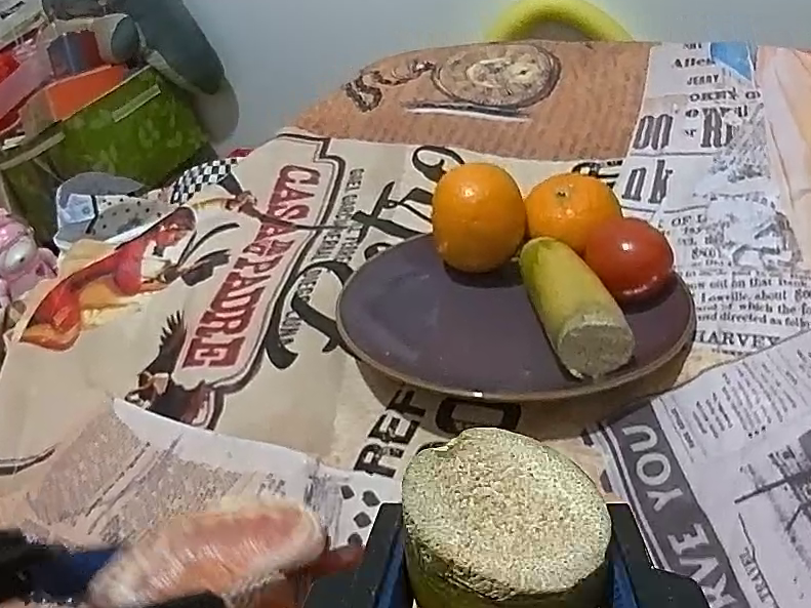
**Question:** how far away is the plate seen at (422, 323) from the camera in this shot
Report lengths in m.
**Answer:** Around 0.352 m.

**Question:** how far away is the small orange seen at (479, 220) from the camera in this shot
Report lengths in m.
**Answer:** Around 0.358 m.

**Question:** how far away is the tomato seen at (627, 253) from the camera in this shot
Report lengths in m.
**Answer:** Around 0.337 m.

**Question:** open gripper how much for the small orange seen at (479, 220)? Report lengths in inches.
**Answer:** Around 2.2 in across.

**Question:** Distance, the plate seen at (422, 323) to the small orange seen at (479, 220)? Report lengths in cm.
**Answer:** I'd say 6.7 cm.

